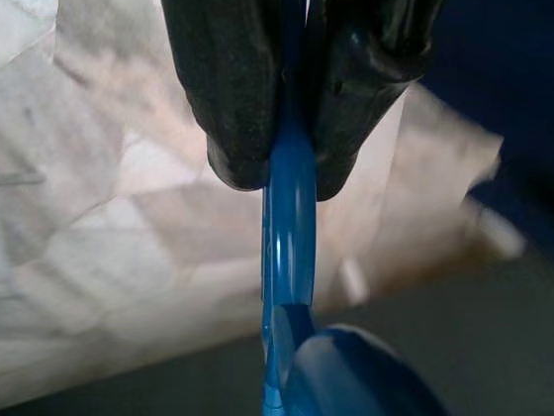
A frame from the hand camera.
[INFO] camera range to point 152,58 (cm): 72
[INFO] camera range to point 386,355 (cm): 6
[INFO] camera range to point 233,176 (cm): 8
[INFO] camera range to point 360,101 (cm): 6
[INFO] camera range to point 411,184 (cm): 101
